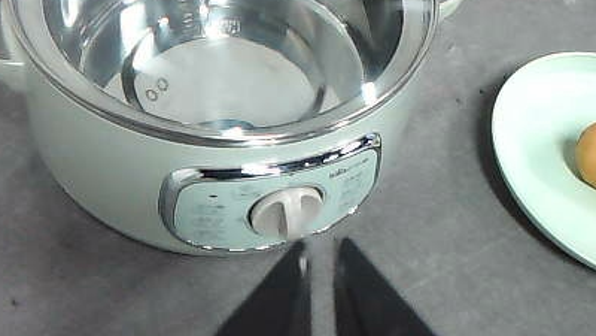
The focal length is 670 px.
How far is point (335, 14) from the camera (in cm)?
49.9
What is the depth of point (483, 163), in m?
0.51
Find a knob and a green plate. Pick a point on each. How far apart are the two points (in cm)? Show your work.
Knob: at (285, 215), depth ≈ 34.4 cm
Green plate: at (566, 90), depth ≈ 55.9 cm
Gap across the image ≈ 22.7 cm
Depth gap = 55.9 - 34.4 = 21.5 cm
Distance = √(gap across the image² + depth gap²) = √(22.7² + 21.5²) = 31.3 cm
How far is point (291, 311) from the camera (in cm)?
9.8
